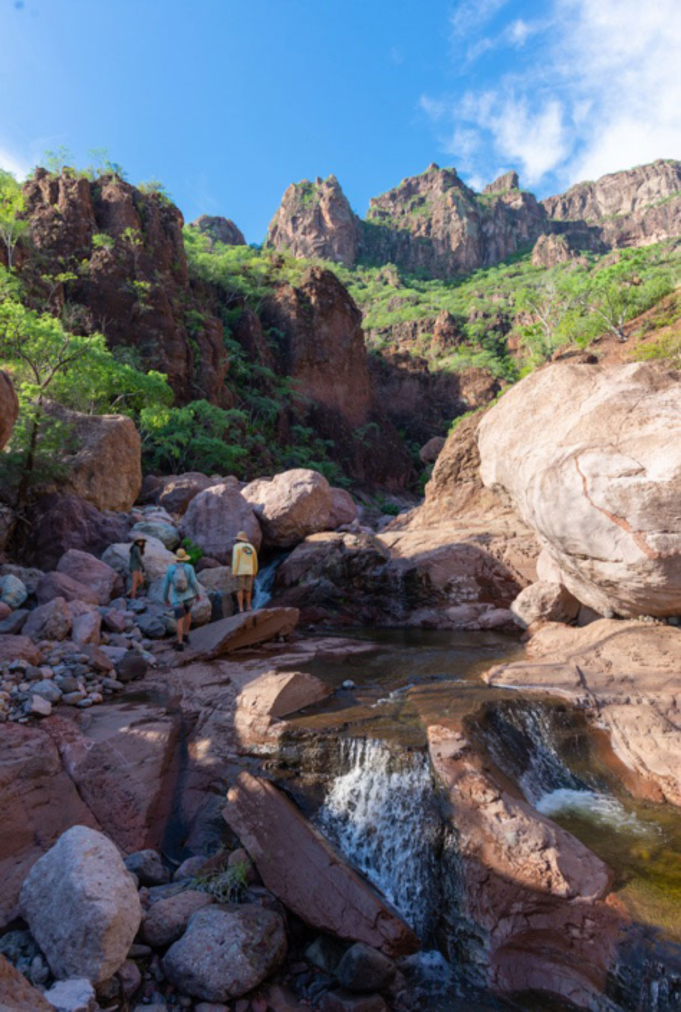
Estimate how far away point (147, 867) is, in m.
4.270
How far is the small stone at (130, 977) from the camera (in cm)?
336.7
